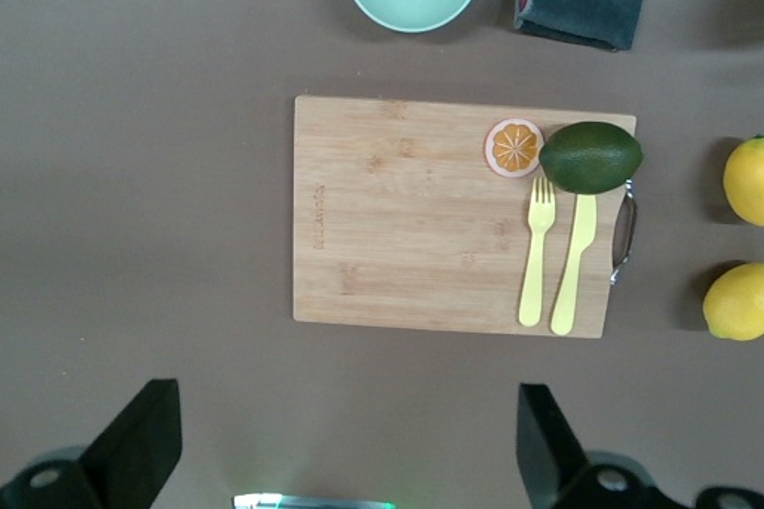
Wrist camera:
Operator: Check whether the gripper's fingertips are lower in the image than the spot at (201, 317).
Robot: Yes.
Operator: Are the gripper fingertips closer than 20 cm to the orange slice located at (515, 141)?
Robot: no
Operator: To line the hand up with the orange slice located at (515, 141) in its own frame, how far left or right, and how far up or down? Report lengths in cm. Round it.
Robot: Go 13 cm right and 6 cm up.
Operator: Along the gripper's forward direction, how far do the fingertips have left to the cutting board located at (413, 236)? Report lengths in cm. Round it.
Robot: 42 cm in the pointing direction.
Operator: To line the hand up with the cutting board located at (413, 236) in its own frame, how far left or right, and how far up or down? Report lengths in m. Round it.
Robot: You'd move 0.04 m right and 0.04 m down.
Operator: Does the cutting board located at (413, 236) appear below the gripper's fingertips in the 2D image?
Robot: No.
